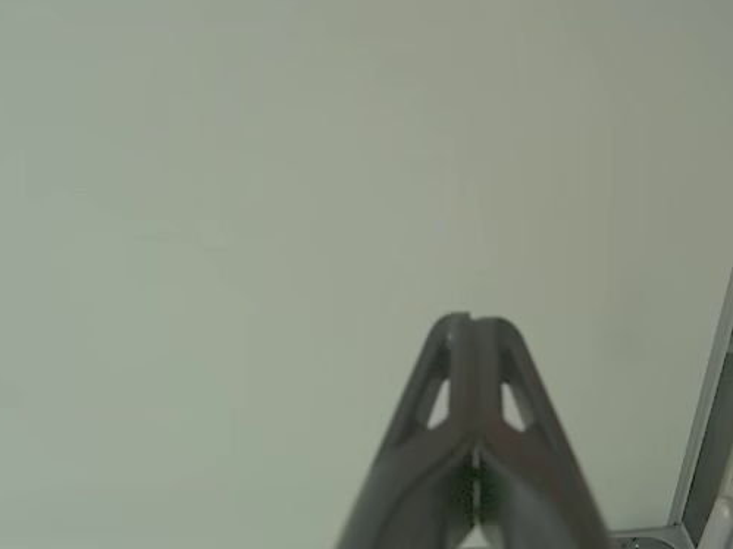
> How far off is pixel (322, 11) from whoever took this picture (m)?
0.656 m.
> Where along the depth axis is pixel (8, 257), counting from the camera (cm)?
72.4 cm.
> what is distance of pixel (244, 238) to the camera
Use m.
0.742 m.
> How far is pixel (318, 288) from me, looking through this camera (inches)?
30.3 in.
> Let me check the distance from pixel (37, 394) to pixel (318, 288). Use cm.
32.2 cm.
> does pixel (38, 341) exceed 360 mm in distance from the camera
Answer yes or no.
Yes.
